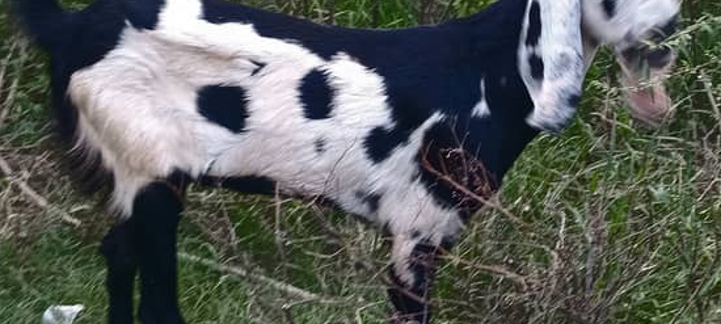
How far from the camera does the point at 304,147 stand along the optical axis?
3350 mm

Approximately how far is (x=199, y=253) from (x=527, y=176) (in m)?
0.96

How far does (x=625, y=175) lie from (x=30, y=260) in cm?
167

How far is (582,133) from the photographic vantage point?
15.4 feet

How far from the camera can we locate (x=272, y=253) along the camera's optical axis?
4.31 m

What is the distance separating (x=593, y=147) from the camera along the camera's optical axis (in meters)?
4.51

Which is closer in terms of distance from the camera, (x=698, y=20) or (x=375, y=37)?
(x=375, y=37)

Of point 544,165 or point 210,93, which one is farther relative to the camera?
point 544,165

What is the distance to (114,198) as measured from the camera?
11.4ft

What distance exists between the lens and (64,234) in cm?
436

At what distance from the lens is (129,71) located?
3.34 meters

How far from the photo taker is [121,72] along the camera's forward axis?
3.34 metres

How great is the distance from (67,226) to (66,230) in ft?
0.04

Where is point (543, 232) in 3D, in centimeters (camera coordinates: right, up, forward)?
(37, -14, 314)

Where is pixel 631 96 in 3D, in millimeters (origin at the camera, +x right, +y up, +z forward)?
(573, 139, 3324)

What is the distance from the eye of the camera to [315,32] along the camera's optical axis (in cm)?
342

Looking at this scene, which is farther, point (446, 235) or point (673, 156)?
point (673, 156)

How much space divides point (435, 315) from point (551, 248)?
493 mm

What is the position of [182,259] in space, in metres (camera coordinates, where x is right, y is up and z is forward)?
(-0.48, -0.26, 4.26)

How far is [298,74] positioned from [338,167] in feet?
0.71

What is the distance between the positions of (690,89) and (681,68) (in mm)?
165
